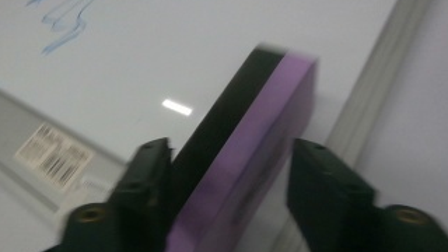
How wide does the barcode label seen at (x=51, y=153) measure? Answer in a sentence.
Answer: The barcode label seen at (x=51, y=153) measures 3.2 cm across.
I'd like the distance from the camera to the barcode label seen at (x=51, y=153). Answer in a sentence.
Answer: As far as I can tell, the barcode label seen at (x=51, y=153) is 20.7 cm from the camera.
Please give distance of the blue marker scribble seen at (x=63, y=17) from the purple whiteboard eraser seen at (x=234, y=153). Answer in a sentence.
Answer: Measured point to point, the blue marker scribble seen at (x=63, y=17) and the purple whiteboard eraser seen at (x=234, y=153) are 24.6 cm apart.
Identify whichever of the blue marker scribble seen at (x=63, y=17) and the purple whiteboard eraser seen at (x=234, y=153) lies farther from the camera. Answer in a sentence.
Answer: Of the blue marker scribble seen at (x=63, y=17) and the purple whiteboard eraser seen at (x=234, y=153), the one farther from the camera is the blue marker scribble.
